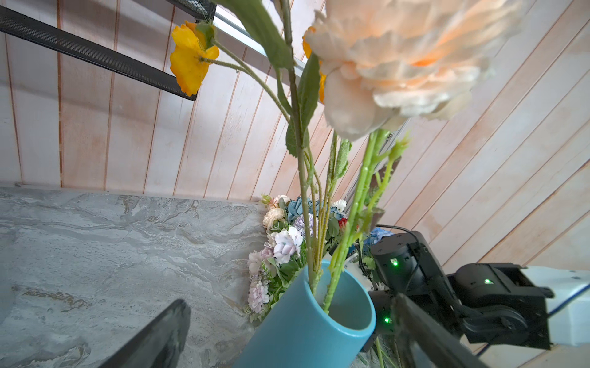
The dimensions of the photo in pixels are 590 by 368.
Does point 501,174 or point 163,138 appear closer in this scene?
point 163,138

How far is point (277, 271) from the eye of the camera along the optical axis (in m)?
0.37

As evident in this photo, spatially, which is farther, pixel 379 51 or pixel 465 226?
pixel 465 226

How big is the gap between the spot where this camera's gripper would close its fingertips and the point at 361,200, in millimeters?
76

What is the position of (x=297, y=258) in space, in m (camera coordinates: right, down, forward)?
(0.015, 0.116, 0.377)

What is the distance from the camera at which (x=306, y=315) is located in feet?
0.53

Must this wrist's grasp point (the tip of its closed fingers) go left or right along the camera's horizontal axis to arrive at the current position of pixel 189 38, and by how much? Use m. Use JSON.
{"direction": "left", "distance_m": 0.097}

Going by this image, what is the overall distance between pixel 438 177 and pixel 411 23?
0.81m

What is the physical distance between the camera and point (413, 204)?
0.77m

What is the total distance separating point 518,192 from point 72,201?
1.05m

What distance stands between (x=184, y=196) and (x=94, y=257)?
251 mm

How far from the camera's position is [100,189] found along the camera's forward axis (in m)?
0.45

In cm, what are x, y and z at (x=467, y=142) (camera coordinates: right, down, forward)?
(57.0, -14.2, 65.9)

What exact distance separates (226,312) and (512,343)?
36.3 cm

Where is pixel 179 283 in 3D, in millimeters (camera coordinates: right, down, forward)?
(-184, 147, 348)

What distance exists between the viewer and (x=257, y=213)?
1.981ft

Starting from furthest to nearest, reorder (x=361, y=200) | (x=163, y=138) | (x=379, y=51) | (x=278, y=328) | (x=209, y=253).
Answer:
(x=163, y=138) → (x=209, y=253) → (x=278, y=328) → (x=361, y=200) → (x=379, y=51)

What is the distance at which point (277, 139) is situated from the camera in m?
0.62

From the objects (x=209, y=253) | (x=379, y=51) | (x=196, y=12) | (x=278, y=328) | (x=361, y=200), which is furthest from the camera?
(x=209, y=253)

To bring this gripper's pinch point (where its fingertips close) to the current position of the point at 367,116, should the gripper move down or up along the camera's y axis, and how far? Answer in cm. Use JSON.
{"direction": "up", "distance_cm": 8.0}

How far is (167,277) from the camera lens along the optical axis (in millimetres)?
347

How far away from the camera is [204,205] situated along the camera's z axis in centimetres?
53.1

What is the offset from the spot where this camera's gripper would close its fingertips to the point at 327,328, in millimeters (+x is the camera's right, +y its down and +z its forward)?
(29, 44, 57)

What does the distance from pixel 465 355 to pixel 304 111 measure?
0.12 metres

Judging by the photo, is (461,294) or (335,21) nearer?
(335,21)

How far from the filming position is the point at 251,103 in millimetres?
522

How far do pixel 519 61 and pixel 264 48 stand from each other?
0.86 metres
